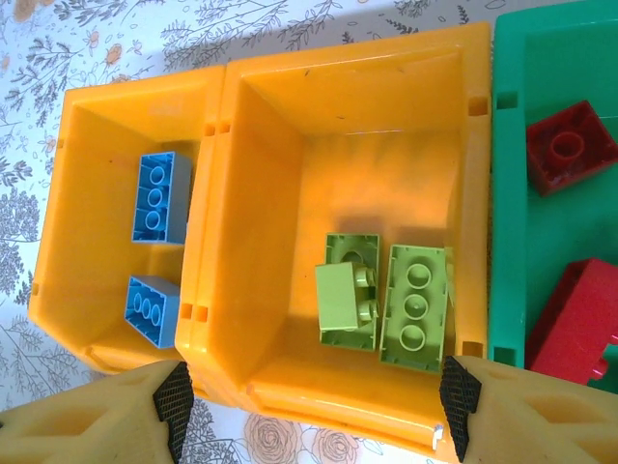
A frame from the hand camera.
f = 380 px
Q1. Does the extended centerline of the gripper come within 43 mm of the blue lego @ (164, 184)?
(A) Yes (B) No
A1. B

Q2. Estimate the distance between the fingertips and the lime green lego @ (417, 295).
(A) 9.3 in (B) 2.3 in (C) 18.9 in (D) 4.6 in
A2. D

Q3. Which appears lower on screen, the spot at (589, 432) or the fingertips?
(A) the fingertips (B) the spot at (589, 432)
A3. B

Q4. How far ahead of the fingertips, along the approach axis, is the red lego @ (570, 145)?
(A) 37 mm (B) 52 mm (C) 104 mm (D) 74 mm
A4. C

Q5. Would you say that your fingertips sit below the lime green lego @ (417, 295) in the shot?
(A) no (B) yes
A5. B

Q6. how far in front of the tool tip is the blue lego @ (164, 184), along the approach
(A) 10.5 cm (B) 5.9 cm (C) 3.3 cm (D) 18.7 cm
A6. D

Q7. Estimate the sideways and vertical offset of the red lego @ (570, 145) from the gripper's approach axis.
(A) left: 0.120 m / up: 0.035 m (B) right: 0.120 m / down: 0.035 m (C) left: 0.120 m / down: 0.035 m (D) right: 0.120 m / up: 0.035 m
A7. D

